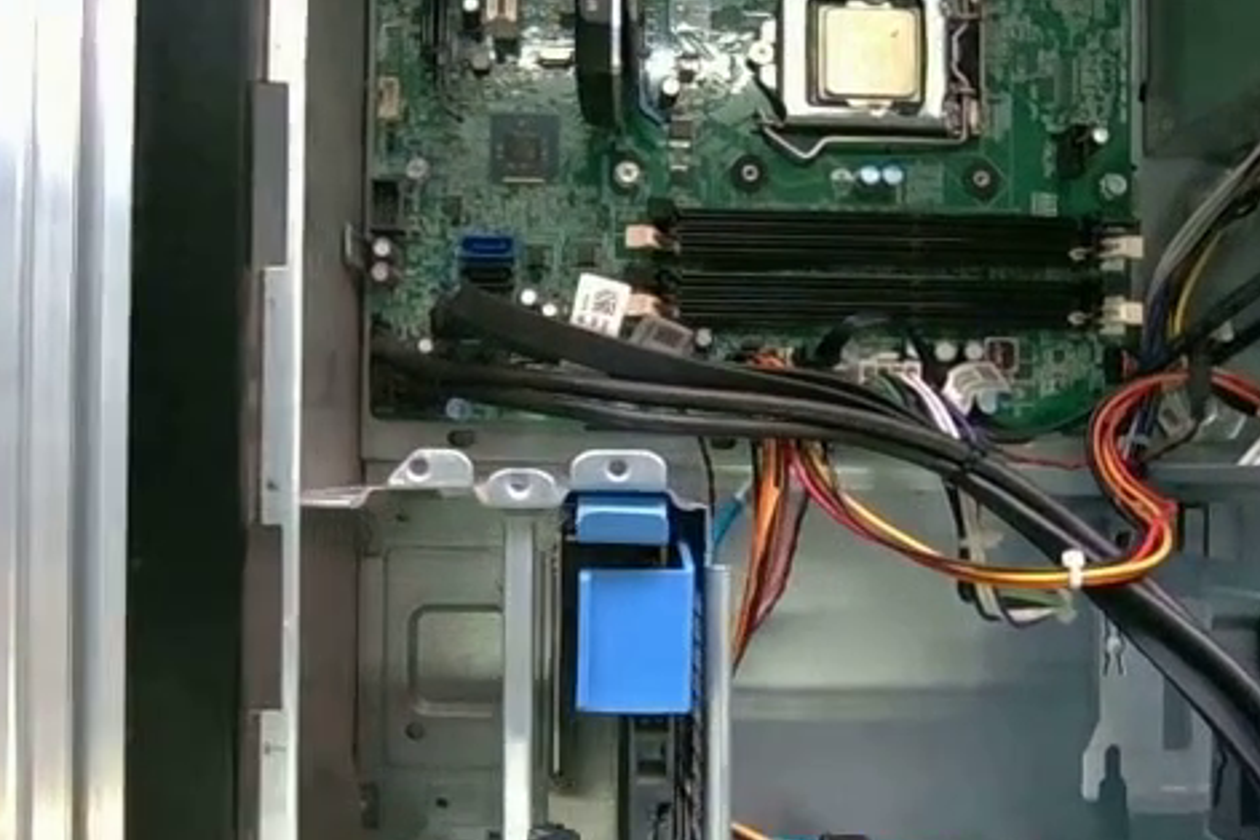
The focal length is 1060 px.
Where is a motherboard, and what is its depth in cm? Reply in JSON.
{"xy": [737, 76], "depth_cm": 33.8}
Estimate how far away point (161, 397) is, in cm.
17.4
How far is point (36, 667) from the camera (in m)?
0.341
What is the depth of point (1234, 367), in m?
0.352
